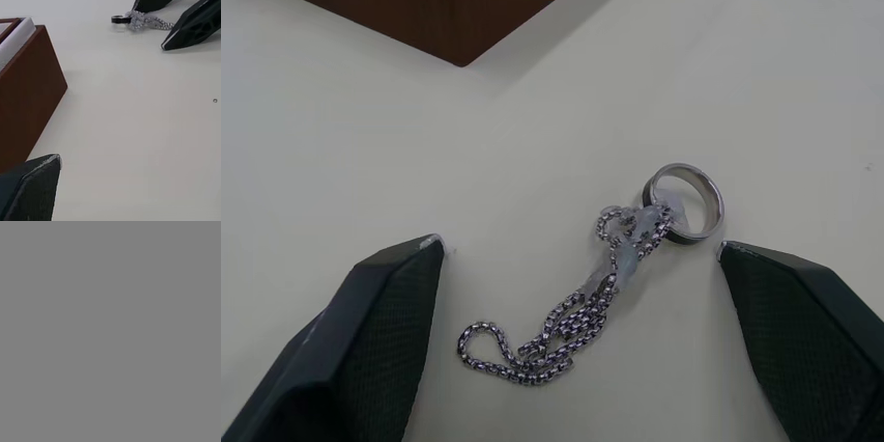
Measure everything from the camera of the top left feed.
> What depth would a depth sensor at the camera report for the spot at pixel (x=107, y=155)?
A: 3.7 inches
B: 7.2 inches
B
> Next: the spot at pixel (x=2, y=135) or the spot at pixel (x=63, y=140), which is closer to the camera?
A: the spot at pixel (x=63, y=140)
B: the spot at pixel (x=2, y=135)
B
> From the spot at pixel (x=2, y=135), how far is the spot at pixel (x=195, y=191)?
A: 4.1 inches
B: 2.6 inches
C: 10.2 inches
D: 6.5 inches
A
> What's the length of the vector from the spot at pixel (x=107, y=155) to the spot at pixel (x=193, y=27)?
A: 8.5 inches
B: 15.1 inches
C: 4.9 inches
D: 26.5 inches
C
